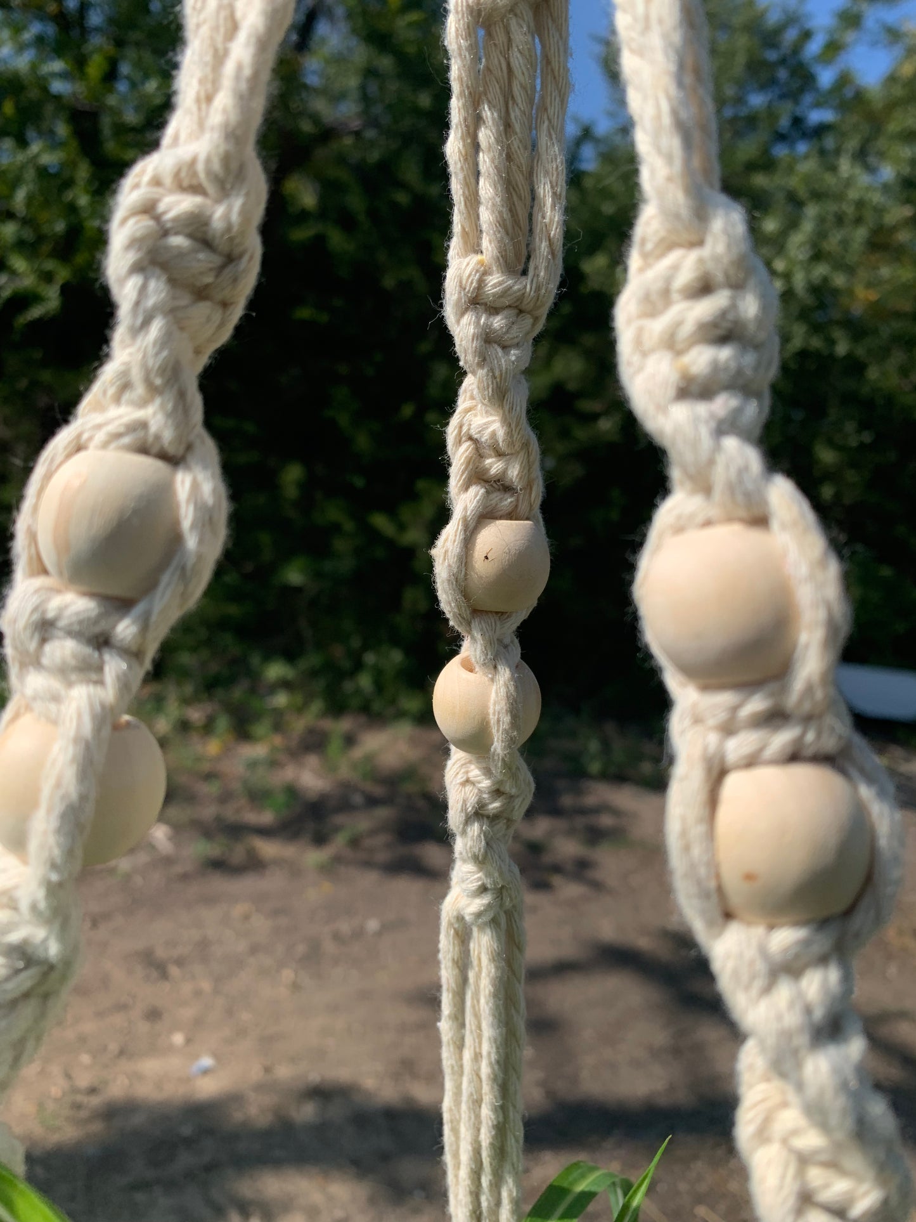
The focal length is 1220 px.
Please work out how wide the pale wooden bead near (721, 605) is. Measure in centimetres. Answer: Just about 2.1 centimetres.
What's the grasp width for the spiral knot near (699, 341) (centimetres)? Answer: About 2.1 centimetres, judging by the image.
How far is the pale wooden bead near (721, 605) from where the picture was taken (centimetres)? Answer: I'd estimate 14.8 centimetres.
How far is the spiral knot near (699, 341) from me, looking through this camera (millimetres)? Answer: 161 millimetres, roughly.
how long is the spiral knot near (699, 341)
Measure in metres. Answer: I'd say 0.039 metres.
